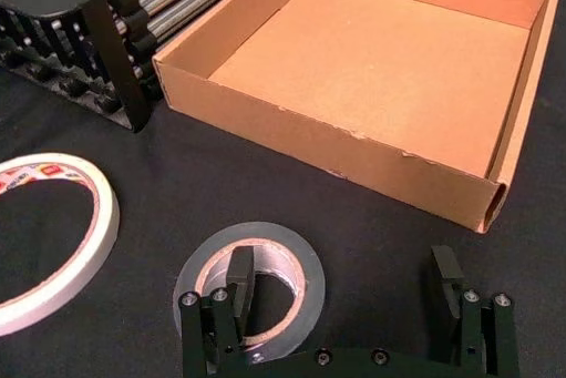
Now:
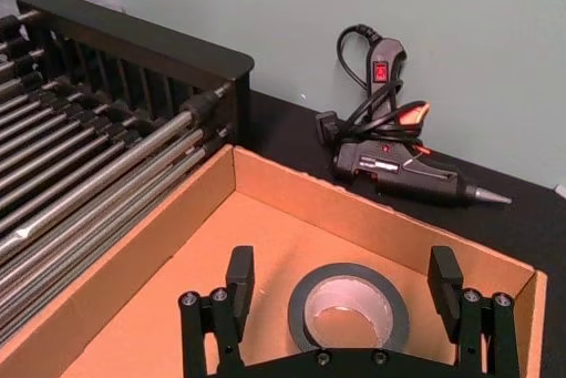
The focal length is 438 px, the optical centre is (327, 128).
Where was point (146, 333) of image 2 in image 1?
[275, 43]
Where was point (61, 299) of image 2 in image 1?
[226, 2]
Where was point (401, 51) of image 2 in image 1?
out of view
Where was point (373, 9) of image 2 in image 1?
out of view
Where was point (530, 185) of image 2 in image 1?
out of view
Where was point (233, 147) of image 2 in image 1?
out of view
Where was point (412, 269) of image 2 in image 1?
[458, 11]
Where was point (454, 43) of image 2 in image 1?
out of view
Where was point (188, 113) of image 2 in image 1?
out of view
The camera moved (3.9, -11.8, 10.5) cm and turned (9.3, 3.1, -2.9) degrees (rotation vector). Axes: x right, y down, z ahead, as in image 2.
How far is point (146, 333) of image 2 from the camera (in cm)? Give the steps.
Match in image 1: (275, 43)
Lens distortion: small
With the camera's turn undone = (275, 43) rotated by (-9.3, -3.1, 2.9) degrees = (254, 112)
Shift in y = 112 - 333 = -221 px
Pixels from centre = 112 - 128 = -16 px
Depth = (focal length * move down - pixels from centre * move ahead) / shift = (438 * (-11.8) - (-16) * 10.5) / (-221) = (-5168.4 - (-168)) / (-221) = -5000.4 / (-221) = 22.6 cm
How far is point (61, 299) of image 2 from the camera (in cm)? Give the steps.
Match in image 1: (226, 2)
Lens distortion: small
With the camera's turn undone = (226, 2) rotated by (-9.3, -3.1, 2.9) degrees = (209, 70)
Shift in y = 70 - 299 = -229 px
Pixels from centre = 70 - 128 = -58 px
Depth = (focal length * move down - pixels from centre * move ahead) / shift = (438 * (-11.8) - (-58) * 10.5) / (-229) = (-5168.4 - (-609)) / (-229) = -4559.4 / (-229) = 19.9 cm
